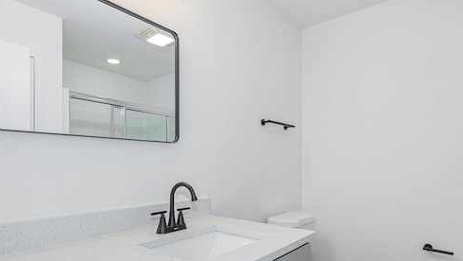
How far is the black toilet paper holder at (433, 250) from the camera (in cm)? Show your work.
Endpoints: (423, 245), (453, 255)
True span ≈ 21.9 cm
Span in pixels = √((453 - 423)² + (255 - 245)²) = 32 px
Focal length ≈ 280 px
Distance = focal length × true span / span in pixels = 280 × 21.9 / 32 = 191.6 cm
